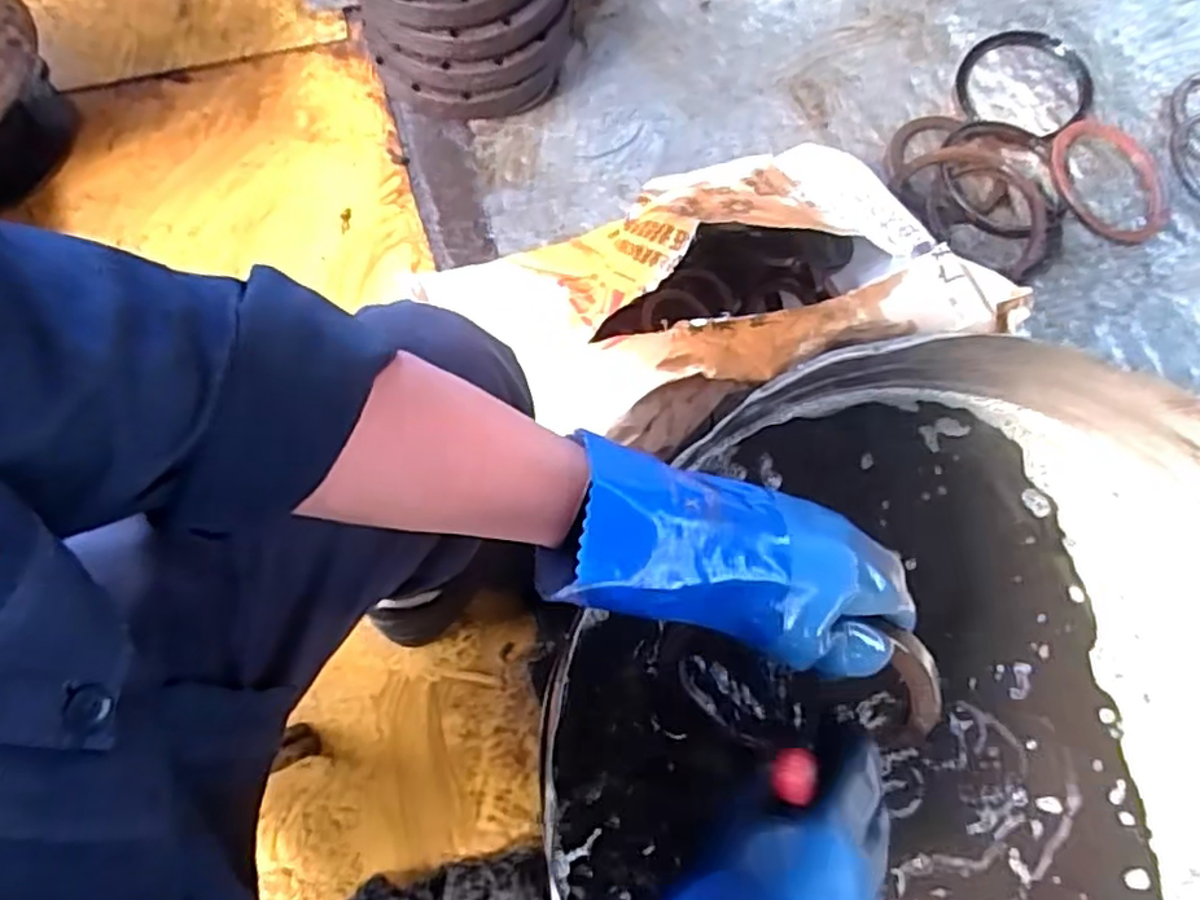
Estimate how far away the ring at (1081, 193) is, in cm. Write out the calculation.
Edges: (1060, 130), (1156, 235)
Actual span ≈ 17.8 cm
Span in pixels = √((1156 − 1060)² + (235 − 130)²) = 142 px
Focal length ≈ 770 px
Distance = focal length × actual span ÷ span in pixels = 770 × 17.8 ÷ 142 = 96.5 cm
